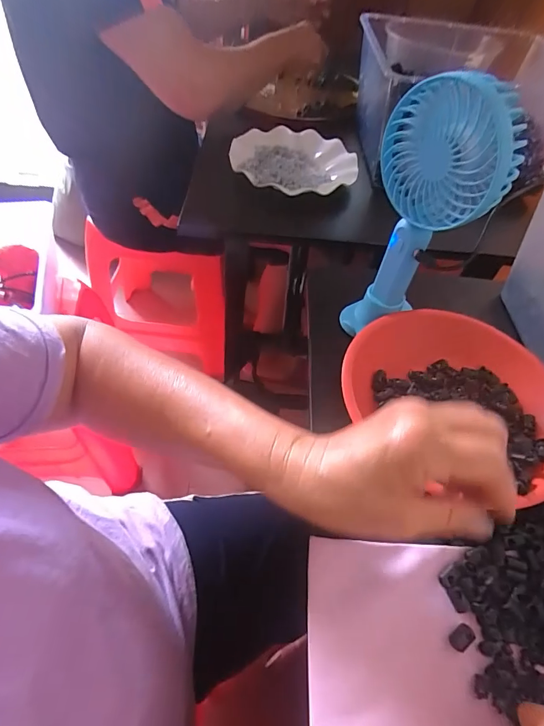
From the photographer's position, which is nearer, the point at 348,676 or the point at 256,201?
the point at 348,676

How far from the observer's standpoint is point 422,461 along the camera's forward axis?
20.3 centimetres

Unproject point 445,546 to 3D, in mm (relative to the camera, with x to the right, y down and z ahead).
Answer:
(124, 131, 289)

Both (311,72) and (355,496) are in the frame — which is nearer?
(355,496)

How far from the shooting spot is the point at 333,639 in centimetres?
25.3

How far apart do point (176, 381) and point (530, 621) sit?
286 millimetres

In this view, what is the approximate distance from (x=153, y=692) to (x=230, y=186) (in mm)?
564

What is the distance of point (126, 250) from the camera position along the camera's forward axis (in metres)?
1.00

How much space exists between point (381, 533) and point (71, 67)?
76.9 cm

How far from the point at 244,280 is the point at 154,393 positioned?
2.491 ft

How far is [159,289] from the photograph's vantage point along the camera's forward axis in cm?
162.1

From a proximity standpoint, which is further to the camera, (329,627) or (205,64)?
(205,64)

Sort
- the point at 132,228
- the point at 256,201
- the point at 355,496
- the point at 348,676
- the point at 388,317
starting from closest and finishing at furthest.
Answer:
the point at 355,496, the point at 348,676, the point at 388,317, the point at 256,201, the point at 132,228

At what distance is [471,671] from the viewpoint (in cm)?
24.9

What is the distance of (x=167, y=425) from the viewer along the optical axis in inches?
11.51

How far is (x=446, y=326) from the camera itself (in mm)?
405

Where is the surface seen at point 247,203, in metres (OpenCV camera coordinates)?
(-0.035, -0.225, 0.573)

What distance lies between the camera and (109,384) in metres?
0.31

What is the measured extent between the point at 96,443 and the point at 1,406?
2.172 feet

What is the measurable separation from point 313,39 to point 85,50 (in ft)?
1.19

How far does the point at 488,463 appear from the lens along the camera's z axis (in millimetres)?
210

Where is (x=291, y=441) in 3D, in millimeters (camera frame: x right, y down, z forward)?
(12, 50, 259)

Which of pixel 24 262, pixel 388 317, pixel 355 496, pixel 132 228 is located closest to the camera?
pixel 355 496
